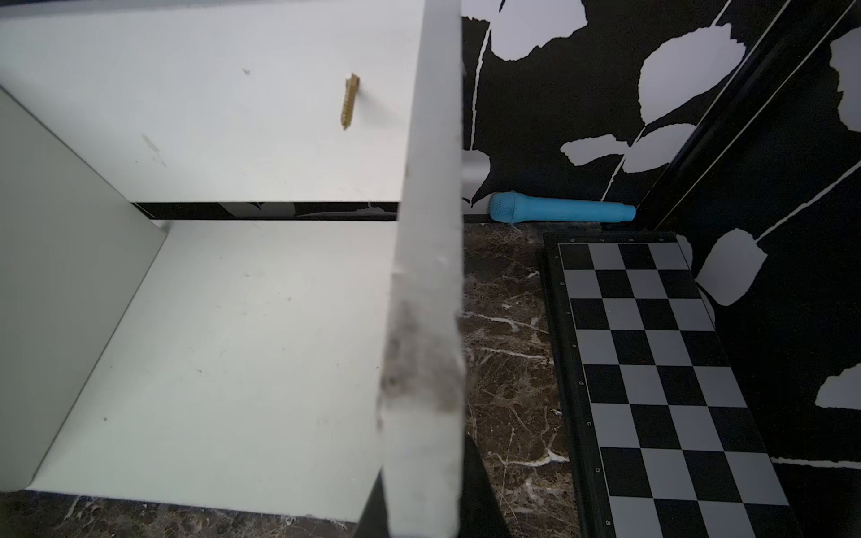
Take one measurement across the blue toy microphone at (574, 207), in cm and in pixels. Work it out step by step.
True size ≈ 23.1 cm
Edges: (489, 207), (634, 207)
Size in the image = 634 - 489 = 145 px
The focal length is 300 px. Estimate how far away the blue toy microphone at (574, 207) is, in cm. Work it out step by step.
Depth = focal length × true size / size in the image = 300 × 23.1 / 145 = 47.8 cm
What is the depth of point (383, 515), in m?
0.066
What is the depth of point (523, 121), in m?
0.379
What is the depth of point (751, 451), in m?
0.297
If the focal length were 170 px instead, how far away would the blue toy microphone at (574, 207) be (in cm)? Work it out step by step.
Depth = focal length × true size / size in the image = 170 × 23.1 / 145 = 27.1 cm
